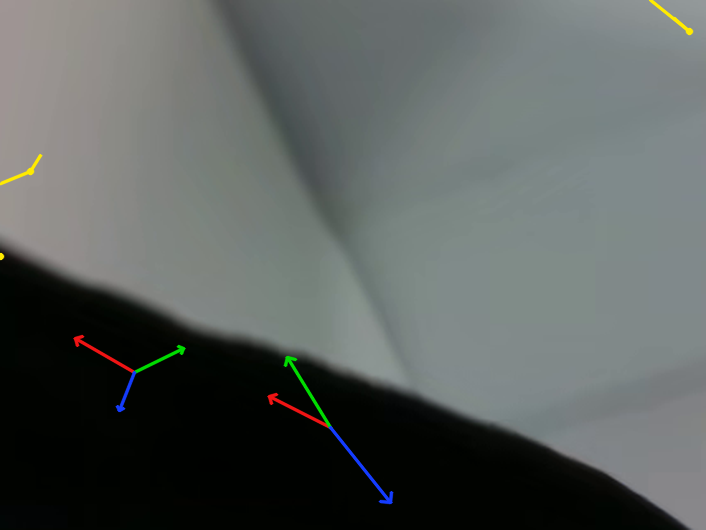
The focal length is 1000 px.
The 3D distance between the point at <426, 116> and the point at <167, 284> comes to 52.2 centimeters.
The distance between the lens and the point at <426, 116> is 101.6 centimeters.
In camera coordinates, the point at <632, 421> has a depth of 124.3 centimeters.
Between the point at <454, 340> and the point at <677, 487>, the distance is 30.7 centimeters.
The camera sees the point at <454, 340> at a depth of 118.4 centimeters.
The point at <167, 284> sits 55.2 centimeters from the camera.
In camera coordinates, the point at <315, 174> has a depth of 101.6 centimeters.
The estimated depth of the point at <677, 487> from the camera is 117.2 centimeters.
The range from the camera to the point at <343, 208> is 107.2 centimeters.
